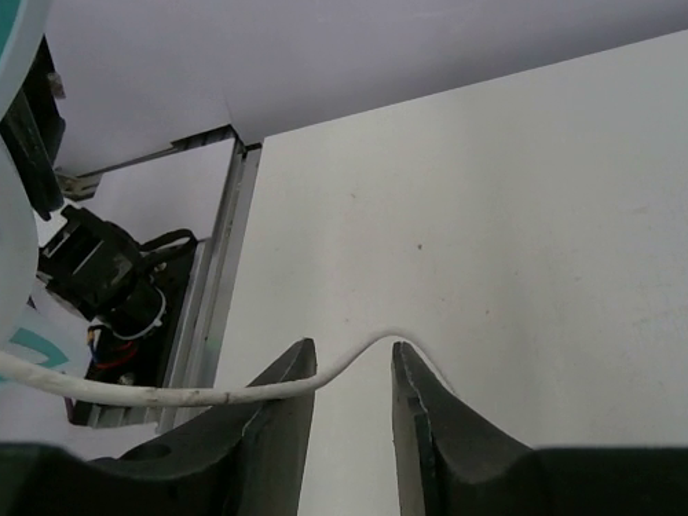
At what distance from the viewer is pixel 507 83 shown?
0.661 metres

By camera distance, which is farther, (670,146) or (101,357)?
(101,357)

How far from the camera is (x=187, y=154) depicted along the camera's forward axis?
799 mm

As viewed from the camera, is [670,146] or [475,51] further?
[475,51]

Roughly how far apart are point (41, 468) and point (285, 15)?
0.702 meters

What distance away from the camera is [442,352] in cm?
45.7

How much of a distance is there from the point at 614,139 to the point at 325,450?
16.50 inches

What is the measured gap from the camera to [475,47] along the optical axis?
0.678 metres

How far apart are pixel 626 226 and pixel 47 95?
17.79 inches

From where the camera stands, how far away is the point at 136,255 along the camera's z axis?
530mm

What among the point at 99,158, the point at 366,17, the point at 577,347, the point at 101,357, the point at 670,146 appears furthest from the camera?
the point at 99,158

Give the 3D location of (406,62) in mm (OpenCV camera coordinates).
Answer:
(81, -249, 700)

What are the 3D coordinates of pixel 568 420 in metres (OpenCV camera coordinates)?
(0.167, 0.121, 0.383)

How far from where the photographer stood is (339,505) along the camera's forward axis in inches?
15.88

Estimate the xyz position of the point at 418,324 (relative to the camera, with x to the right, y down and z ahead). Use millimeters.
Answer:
(68, 60, 484)

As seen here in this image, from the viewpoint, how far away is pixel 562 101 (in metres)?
0.607

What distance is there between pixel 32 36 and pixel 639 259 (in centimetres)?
45.2

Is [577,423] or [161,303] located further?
[161,303]

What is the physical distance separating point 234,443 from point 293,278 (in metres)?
0.498

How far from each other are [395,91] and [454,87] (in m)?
0.078

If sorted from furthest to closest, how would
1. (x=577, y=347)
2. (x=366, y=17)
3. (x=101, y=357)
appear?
1. (x=366, y=17)
2. (x=101, y=357)
3. (x=577, y=347)

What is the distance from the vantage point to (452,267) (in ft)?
1.677

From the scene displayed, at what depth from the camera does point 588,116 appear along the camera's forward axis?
22.71 inches
